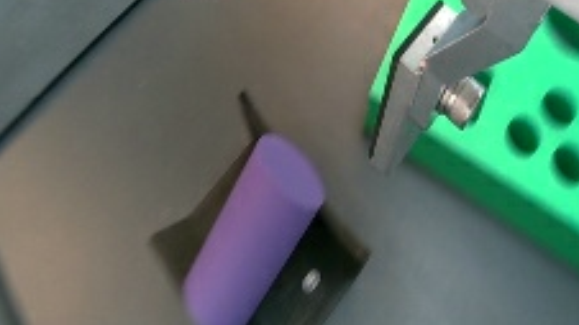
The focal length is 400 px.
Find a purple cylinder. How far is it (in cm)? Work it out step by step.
Location: (277, 193)
Edge pixels: (215, 222), (285, 259)
Apparent size = sqrt((285 - 215)^2 + (259 - 222)^2) = 79 px
Real size: about 4.9 cm
Depth = focal length * real size / apparent size = 400 * 4.9 / 79 = 24.8 cm
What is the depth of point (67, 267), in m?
0.334
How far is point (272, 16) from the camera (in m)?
0.385
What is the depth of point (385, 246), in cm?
31.5
